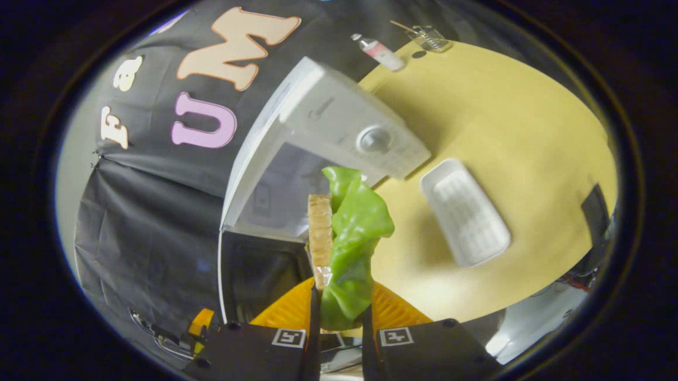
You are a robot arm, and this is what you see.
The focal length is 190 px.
**Question:** the surface at x=251, y=256 or the surface at x=431, y=235 nearer to camera
(A) the surface at x=251, y=256 (B) the surface at x=431, y=235
**Answer:** B

**Question:** the surface at x=271, y=258 or the surface at x=494, y=239 nearer to camera
(A) the surface at x=494, y=239 (B) the surface at x=271, y=258
**Answer:** A

**Question:** the surface at x=359, y=80 or the surface at x=395, y=224 nearer to camera
(A) the surface at x=359, y=80 (B) the surface at x=395, y=224
**Answer:** B

**Question:** Estimate depth: the surface at x=334, y=235.
(A) 20.1 centimeters (B) 12.2 centimeters
**Answer:** B

**Question:** Based on this photo, what's the distance between the surface at x=494, y=239 and the surface at x=251, y=256?
(A) 81.5 centimeters (B) 46.2 centimeters
**Answer:** B

